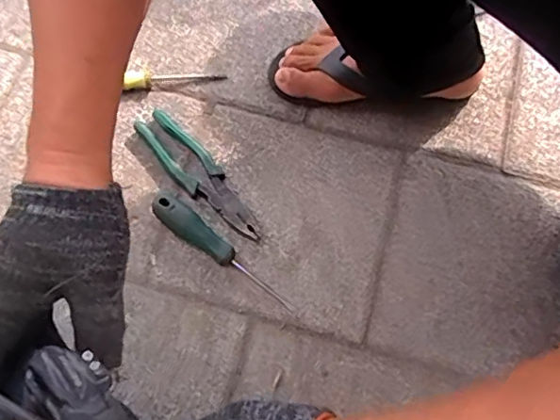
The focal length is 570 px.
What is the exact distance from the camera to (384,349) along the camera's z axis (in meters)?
0.620

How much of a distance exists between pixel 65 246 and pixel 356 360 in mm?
376

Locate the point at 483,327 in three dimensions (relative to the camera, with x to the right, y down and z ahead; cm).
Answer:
(22.3, 12.9, 63.0)

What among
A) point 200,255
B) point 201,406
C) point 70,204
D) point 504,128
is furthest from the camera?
point 504,128

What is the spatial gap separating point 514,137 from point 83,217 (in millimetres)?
570

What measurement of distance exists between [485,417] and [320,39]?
1.786 ft

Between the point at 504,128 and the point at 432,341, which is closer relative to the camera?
the point at 432,341

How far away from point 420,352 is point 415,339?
1.5 cm

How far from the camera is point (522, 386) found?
291 mm

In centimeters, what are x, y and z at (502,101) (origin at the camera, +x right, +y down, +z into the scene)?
(28.7, -14.1, 74.1)

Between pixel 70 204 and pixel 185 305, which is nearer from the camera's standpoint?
pixel 70 204

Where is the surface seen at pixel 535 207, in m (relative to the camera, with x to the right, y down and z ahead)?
(0.306, -0.003, 0.685)

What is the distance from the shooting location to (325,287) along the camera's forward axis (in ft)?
2.110

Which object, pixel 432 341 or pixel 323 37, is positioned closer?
pixel 432 341

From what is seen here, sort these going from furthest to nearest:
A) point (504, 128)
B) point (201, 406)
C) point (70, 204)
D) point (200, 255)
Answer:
point (504, 128), point (200, 255), point (201, 406), point (70, 204)

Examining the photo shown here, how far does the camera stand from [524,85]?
752 millimetres

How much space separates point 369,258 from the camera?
2.162 ft

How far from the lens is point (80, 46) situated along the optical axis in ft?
1.159

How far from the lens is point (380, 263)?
658 millimetres

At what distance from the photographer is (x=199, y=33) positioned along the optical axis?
76.8cm

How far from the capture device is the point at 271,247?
660 mm

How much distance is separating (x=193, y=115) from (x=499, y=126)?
0.387 m

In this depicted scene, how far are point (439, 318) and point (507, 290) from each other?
86mm
